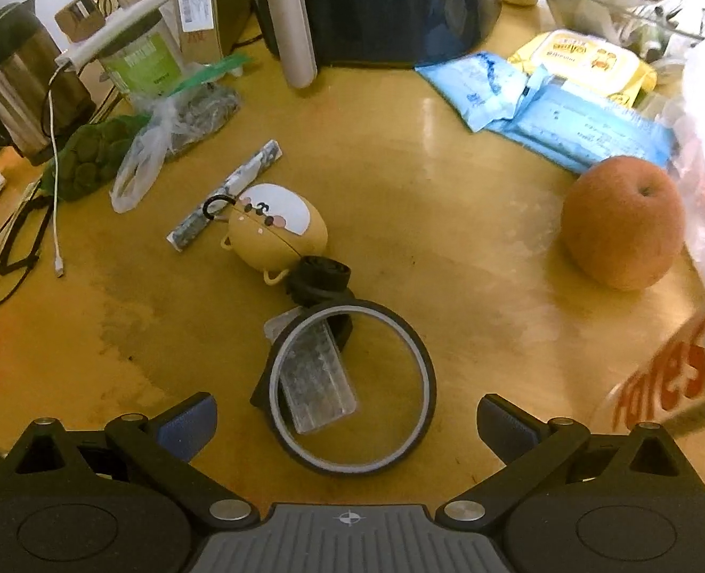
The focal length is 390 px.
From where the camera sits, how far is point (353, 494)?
0.189m

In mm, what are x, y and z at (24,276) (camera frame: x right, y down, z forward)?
(-370, -16, 339)

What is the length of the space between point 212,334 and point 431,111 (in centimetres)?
25.6

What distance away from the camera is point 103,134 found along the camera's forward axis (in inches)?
14.34

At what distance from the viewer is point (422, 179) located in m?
0.284

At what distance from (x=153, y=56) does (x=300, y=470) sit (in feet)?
1.556

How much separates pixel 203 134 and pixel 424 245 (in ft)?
0.847

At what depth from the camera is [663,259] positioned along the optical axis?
0.551 feet

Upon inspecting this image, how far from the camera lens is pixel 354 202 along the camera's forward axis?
28.5 centimetres

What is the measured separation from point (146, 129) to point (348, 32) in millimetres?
229

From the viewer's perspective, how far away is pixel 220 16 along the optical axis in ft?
1.279

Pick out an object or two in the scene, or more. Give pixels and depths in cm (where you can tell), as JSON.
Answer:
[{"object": "orange fruit", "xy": [626, 223], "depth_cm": 17.1}, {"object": "dark tape ring", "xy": [426, 382]}, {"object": "clear plastic case", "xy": [317, 382]}, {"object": "wooden table", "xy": [461, 207], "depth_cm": 26.5}, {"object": "yellow bear-shaped case", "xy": [274, 233], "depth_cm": 23.1}, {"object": "slim pen-like stick", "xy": [251, 168], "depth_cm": 30.8}]

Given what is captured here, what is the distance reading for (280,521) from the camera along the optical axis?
0.053 metres

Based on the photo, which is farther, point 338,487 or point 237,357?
point 237,357

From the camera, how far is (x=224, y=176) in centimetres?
33.2

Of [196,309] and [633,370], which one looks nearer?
[633,370]

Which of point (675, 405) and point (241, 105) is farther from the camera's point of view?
point (241, 105)

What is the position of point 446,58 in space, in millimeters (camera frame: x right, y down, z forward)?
(93, -226, 343)
